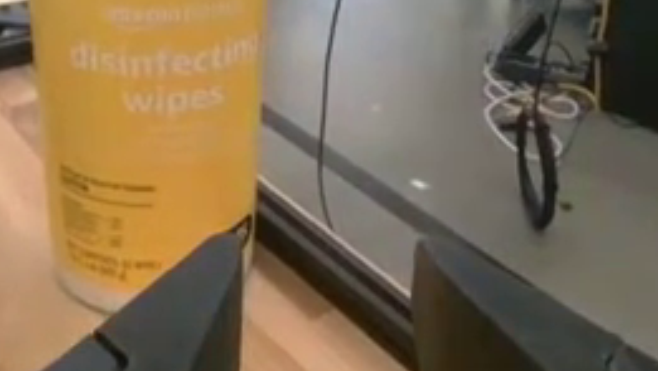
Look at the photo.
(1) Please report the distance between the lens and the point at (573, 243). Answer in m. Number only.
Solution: 1.99
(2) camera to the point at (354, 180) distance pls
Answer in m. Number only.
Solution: 2.15
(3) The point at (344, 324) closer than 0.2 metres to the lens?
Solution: nope
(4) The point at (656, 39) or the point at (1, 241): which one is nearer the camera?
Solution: point at (1, 241)
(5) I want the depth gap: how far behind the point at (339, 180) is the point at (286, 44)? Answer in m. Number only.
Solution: 0.68
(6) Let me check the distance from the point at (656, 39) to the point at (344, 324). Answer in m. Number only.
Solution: 2.22
